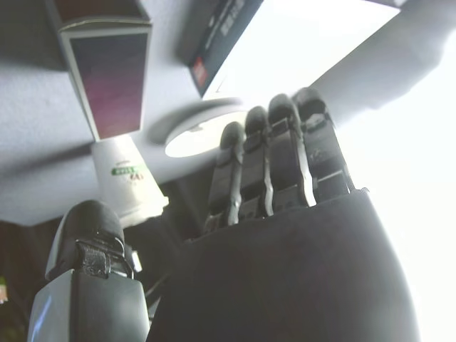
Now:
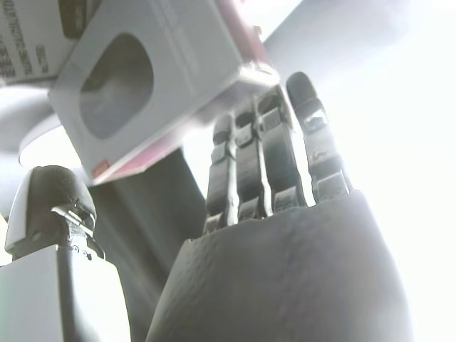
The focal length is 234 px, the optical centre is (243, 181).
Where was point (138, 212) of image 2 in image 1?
[195, 209]
